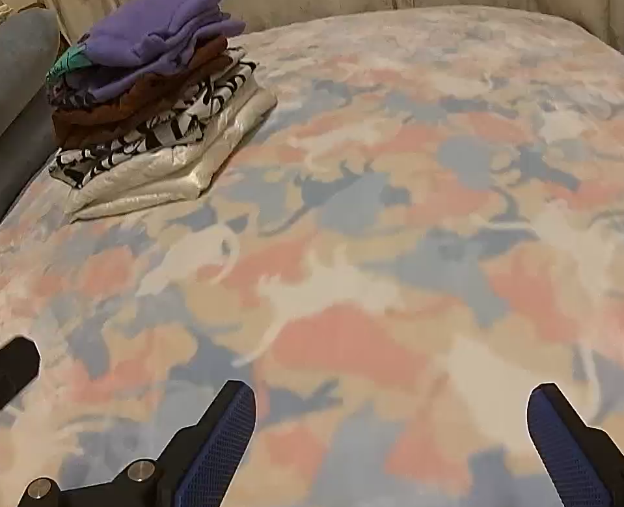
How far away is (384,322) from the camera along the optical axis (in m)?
0.29

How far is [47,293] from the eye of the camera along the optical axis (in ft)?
1.33

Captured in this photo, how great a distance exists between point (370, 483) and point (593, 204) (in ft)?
1.11

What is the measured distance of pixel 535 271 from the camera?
0.29m

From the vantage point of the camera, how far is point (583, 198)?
1.120ft

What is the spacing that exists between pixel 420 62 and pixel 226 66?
0.35m

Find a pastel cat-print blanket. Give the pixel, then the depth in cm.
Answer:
(439, 243), 33.3 cm

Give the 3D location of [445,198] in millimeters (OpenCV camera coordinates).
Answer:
(128, -55, 374)

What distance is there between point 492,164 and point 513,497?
341mm

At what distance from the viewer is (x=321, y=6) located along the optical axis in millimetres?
1366

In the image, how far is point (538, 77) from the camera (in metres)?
0.57

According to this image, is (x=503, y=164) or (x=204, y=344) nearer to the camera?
(x=204, y=344)

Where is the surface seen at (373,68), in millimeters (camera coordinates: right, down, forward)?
(100, -341, 678)

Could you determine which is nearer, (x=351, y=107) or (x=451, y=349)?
(x=451, y=349)

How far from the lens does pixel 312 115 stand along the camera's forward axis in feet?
1.86

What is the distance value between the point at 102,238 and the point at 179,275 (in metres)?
0.17

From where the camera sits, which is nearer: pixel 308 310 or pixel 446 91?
pixel 308 310

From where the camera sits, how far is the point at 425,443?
0.717 feet
